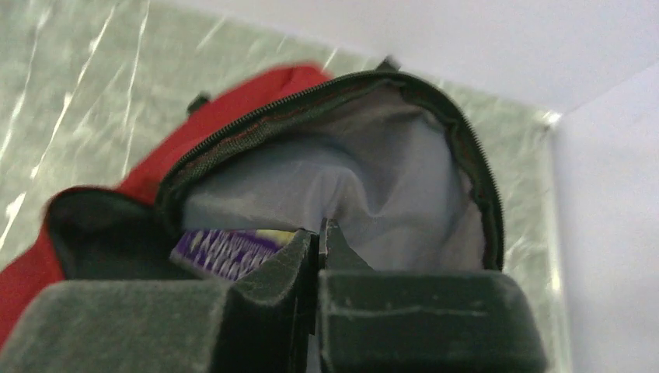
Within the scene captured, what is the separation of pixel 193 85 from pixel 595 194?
0.54 meters

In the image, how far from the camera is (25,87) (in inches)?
13.67

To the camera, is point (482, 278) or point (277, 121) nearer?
point (482, 278)

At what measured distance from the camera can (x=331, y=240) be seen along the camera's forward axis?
0.367 ft

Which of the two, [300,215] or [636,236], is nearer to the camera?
[300,215]

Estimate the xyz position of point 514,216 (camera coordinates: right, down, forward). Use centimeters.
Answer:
(24.0, 4.2, 45.0)

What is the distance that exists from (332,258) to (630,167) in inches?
19.57

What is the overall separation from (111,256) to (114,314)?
0.15 meters

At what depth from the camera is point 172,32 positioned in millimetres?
410

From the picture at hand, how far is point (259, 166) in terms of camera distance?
147 mm

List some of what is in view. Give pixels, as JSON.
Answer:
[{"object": "purple book", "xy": [225, 246]}]

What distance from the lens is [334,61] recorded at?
45.6cm

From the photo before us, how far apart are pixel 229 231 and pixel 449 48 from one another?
412 mm

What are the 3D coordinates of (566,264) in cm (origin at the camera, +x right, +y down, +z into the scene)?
(32.0, 11.0, 46.2)

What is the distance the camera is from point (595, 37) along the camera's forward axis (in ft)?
1.30

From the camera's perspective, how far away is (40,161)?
32.9 cm

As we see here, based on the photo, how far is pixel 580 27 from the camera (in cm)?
38.8

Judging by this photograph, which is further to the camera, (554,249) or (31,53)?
(554,249)
